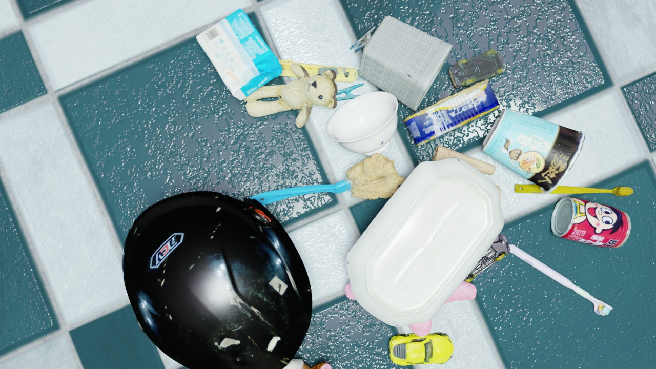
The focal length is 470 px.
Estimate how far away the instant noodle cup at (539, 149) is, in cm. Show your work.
Edge pixels: (495, 121), (570, 167)
Real size parallel to the image plane ≈ 13.9 cm
Apparent size = √((570 − 495)² + (167 − 121)²) = 88 px
Distance = focal length × real size / apparent size = 470 × 13.9 / 88 = 74.2 cm
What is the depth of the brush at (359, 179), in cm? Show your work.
Edge pixels: (263, 204), (392, 160)
Real size parallel to the image plane ≈ 22.0 cm
Apparent size = √((392 − 263)² + (204 − 160)²) = 136 px
Distance = focal length × real size / apparent size = 470 × 22.0 / 136 = 76.0 cm
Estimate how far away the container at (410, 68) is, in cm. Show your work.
Edge pixels: (368, 39), (434, 80)
Real size parallel to the image plane ≈ 12.1 cm
Apparent size = √((434 − 368)² + (80 − 39)²) = 78 px
Distance = focal length × real size / apparent size = 470 × 12.1 / 78 = 72.9 cm
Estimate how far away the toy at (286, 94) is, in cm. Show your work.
Edge pixels: (255, 117), (333, 70)
Real size parallel to the image plane ≈ 14.6 cm
Apparent size = √((333 − 255)² + (117 − 70)²) = 91 px
Distance = focal length × real size / apparent size = 470 × 14.6 / 91 = 75.4 cm
